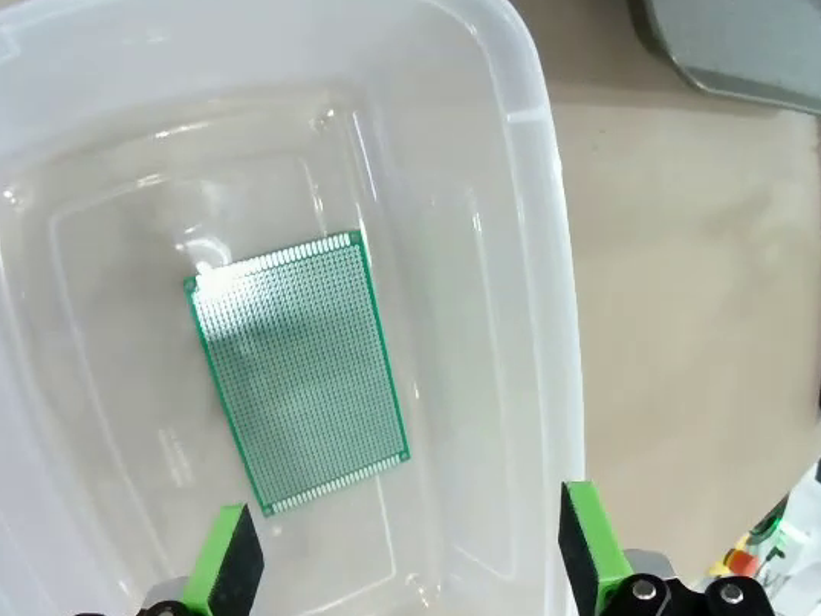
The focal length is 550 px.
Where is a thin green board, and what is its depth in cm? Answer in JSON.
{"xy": [288, 321], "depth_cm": 24.4}
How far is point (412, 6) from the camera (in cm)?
14.7
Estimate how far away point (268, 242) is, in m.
0.233
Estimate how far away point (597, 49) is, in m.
0.280
